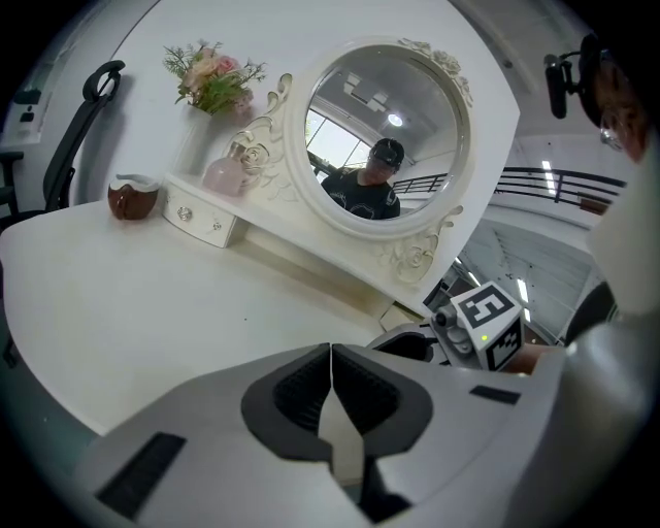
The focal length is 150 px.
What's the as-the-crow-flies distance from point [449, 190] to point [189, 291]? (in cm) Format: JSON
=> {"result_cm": 62.9}
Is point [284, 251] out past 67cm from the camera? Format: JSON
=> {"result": false}
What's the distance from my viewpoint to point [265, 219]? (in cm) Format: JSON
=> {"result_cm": 29.6}
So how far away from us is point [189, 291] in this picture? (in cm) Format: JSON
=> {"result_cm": 15.5}
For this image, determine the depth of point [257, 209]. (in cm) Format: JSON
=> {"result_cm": 32.5}
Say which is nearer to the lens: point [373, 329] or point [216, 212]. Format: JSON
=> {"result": "point [216, 212]"}
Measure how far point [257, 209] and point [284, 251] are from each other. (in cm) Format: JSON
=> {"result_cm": 12.4}
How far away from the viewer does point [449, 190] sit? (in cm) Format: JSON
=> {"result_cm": 36.9}
